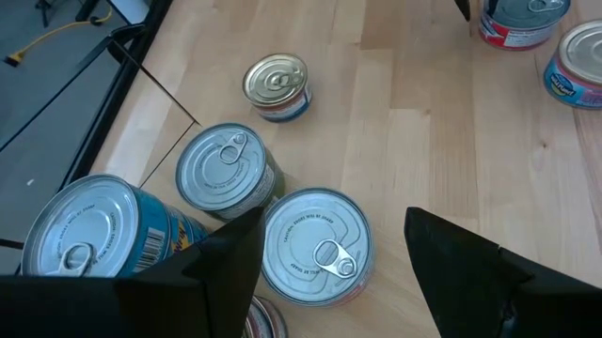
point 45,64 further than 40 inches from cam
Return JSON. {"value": true}
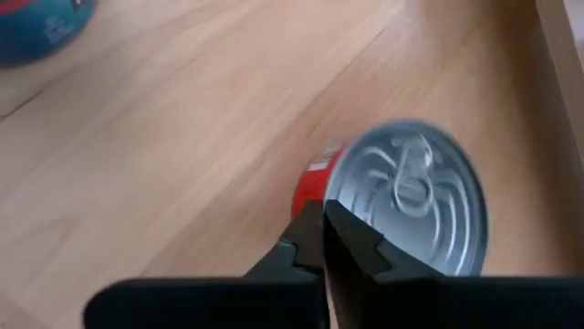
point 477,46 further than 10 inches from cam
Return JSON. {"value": false}
